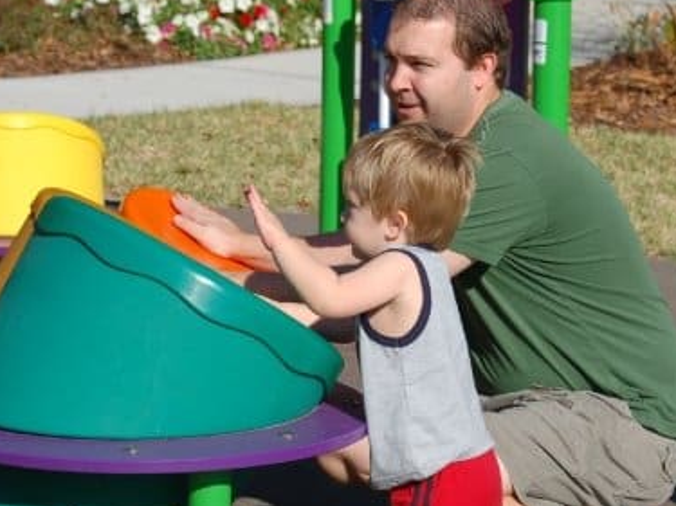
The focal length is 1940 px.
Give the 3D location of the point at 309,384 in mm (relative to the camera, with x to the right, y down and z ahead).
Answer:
(-49, 224, 3291)

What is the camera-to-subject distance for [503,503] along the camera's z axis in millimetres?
3666

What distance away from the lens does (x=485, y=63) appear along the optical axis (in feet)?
12.5

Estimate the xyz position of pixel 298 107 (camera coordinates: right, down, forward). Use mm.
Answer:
(-219, -807, 10730)

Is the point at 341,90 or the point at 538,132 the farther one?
the point at 341,90

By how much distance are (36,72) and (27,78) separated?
0.36 metres

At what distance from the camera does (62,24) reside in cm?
1318

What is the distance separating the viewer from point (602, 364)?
3829 mm

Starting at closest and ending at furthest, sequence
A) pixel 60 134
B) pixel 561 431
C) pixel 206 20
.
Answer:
pixel 561 431 < pixel 60 134 < pixel 206 20

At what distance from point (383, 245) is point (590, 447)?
0.66 m

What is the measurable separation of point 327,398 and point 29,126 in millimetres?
1545

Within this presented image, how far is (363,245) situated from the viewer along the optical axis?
3433 mm

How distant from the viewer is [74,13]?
43.6 ft

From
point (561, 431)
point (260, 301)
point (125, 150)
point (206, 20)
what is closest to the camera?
point (260, 301)

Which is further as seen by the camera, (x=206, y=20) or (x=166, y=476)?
(x=206, y=20)

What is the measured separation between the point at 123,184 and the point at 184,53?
14.7 ft

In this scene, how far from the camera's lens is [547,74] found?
4773 mm

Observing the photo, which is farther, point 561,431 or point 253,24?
point 253,24

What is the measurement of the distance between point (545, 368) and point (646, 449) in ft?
0.84

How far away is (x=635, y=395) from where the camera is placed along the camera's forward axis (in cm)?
385

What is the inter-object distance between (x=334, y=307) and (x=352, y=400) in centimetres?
29

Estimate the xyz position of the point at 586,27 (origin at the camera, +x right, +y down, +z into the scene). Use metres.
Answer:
(1.86, -1.69, 14.47)

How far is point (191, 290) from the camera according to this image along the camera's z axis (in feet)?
10.2
